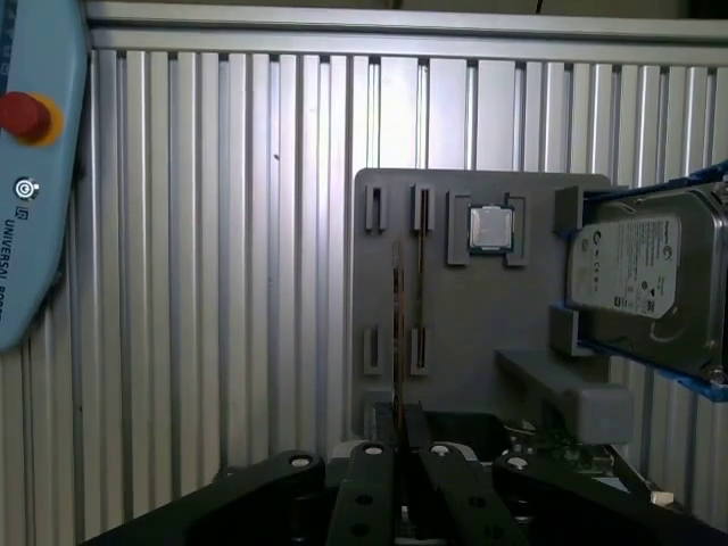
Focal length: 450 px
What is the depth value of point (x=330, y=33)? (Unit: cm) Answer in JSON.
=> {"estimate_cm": 35.4}
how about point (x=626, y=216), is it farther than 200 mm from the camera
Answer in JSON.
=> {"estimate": true}
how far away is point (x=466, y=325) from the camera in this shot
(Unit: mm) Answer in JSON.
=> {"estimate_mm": 360}
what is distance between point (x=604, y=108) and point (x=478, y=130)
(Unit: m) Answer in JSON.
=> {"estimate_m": 0.105}
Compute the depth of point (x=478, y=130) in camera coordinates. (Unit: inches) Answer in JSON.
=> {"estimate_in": 14.1}
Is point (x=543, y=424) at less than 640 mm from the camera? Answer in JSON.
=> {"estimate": true}
